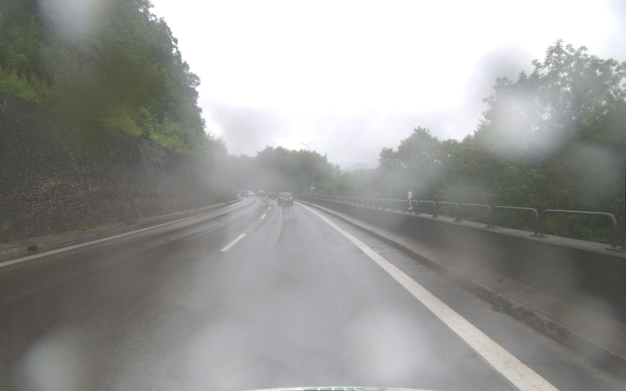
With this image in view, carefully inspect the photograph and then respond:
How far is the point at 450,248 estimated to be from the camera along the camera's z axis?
12.3 m

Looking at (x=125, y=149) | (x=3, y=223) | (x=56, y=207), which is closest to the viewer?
(x=3, y=223)

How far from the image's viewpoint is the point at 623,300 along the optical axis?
18.6 ft

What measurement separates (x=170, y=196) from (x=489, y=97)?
20530 mm

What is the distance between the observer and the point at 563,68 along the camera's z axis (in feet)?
102

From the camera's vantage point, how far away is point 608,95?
85.7ft

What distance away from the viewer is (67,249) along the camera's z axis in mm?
13564

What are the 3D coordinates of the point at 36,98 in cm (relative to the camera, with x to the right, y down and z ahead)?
(-998, -316, 1864)

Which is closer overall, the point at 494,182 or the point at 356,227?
the point at 356,227

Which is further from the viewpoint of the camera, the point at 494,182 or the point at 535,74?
the point at 494,182

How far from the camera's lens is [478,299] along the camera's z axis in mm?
7666

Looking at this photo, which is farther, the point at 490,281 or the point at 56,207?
the point at 56,207

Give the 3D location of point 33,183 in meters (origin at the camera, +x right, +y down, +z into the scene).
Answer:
(-8.38, -0.25, 15.50)

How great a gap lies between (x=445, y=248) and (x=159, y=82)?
65.3 metres

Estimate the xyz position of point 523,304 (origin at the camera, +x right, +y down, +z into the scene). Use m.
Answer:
(2.58, 1.35, 6.63)

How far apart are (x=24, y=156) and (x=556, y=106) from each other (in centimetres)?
2589

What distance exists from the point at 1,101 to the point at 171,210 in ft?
55.3

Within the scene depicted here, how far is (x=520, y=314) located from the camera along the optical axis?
6.54 m

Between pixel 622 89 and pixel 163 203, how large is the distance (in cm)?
2705

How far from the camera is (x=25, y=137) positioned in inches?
621

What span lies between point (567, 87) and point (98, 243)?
27.3 m

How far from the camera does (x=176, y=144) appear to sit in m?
47.5

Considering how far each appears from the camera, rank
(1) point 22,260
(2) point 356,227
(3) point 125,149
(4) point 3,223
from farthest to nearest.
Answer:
(3) point 125,149, (2) point 356,227, (4) point 3,223, (1) point 22,260
